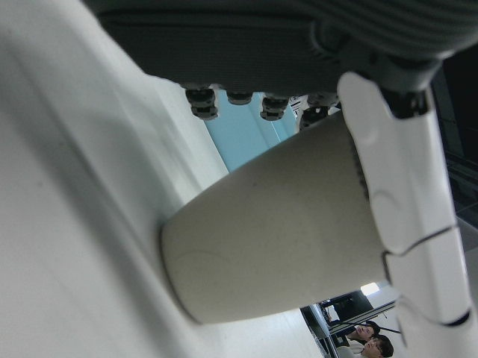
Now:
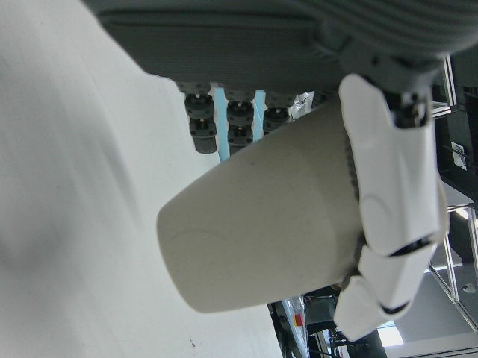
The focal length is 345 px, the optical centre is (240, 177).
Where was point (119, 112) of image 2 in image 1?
[99, 58]
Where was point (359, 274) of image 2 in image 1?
on the gripper
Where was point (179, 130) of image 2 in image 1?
[167, 95]
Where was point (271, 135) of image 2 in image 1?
moved
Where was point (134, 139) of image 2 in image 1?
[128, 100]
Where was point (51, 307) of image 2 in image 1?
out of view
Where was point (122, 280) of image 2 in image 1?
[185, 331]
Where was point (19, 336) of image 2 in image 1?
out of view
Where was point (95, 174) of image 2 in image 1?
[96, 154]
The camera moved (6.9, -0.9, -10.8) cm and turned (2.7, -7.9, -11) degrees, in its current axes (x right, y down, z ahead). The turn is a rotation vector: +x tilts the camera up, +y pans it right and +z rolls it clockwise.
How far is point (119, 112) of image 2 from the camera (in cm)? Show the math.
Same point in image 1: (99, 58)
Lens distortion: small
Without the rotation = (99, 58) rotated by (-2.7, 7.9, 11) degrees = (175, 61)
Disparity in x = 175 - 119 = 56 px
Pixels from centre = 175 - 240 = -65 px
Depth = (focal length · move right - pixels from centre · move ahead) / disparity = (345 · 6.9 - (-65) · (-10.8)) / 56 = (2380.5 - 702) / 56 = 1678.5 / 56 = 30.0 cm
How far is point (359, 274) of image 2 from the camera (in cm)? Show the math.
Same point in image 1: it moves with the camera, so can't triangulate
Depth by eye ≈ 10.6 cm
